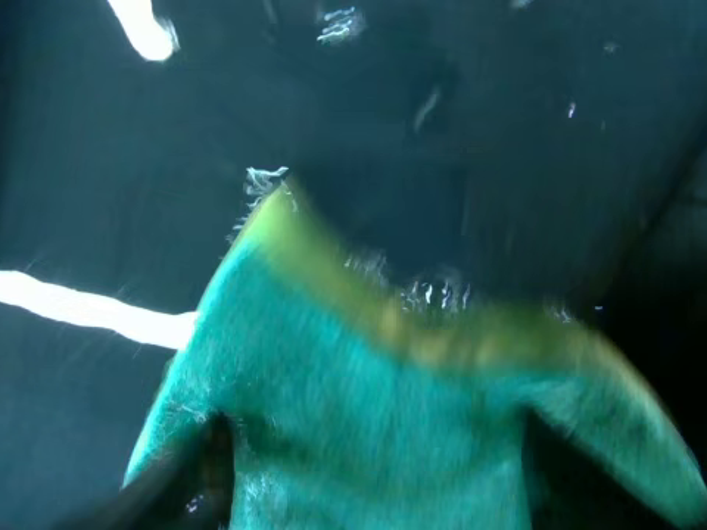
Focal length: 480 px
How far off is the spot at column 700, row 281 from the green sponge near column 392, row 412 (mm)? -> My estimate is 86 mm.
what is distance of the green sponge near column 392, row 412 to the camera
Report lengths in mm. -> It's about 95 mm away.
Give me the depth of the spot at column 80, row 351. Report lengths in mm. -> Estimated at 123 mm.
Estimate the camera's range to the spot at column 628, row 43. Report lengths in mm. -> Depth: 94 mm.
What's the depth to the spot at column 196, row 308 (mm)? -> Close to 118 mm.
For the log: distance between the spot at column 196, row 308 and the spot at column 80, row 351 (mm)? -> 33 mm or so.
